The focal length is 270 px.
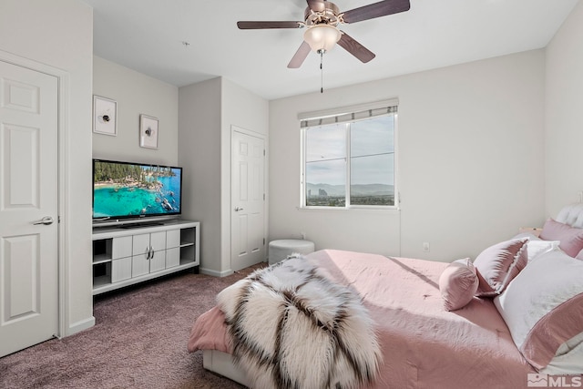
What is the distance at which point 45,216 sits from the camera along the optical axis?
82.0 inches

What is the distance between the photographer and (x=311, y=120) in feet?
14.3

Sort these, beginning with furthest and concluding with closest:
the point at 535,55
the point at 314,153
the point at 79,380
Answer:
the point at 314,153 → the point at 535,55 → the point at 79,380

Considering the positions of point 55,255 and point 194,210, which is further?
point 194,210

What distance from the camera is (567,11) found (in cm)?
235

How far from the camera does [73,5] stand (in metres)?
2.23

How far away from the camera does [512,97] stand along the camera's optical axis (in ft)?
10.2

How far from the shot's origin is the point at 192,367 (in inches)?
69.7

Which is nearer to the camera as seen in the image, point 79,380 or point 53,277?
point 79,380

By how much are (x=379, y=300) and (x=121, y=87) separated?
376cm

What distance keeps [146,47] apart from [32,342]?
2887mm

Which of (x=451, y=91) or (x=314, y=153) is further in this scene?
(x=314, y=153)

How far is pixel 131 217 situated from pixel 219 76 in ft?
7.02

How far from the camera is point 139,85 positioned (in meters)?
3.62

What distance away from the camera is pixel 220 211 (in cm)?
372

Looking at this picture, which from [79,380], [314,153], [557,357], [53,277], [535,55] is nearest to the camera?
[557,357]

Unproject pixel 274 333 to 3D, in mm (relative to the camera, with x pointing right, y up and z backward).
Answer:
(-84, -697, -1363)

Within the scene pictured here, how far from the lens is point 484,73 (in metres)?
3.23

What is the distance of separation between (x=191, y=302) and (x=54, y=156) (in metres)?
1.79

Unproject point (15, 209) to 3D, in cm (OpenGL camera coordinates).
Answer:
(-198, -10, -195)

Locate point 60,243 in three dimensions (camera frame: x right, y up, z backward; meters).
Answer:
(-1.82, -0.39, -2.15)

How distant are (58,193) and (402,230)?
3.70 m

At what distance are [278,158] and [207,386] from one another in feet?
11.5
